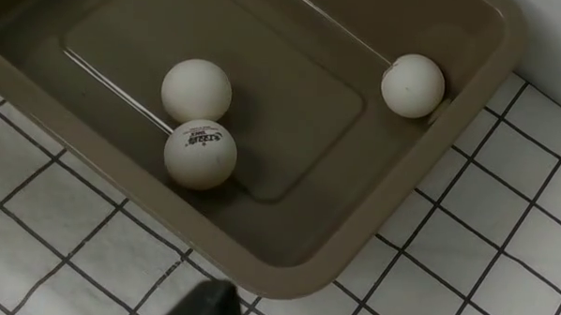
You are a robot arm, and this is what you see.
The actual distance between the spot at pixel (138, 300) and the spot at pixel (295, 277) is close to 12.0 centimeters.
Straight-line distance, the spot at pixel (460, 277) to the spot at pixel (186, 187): 17.0 centimeters.
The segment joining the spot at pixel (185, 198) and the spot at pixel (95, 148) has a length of 9.7 centimeters.
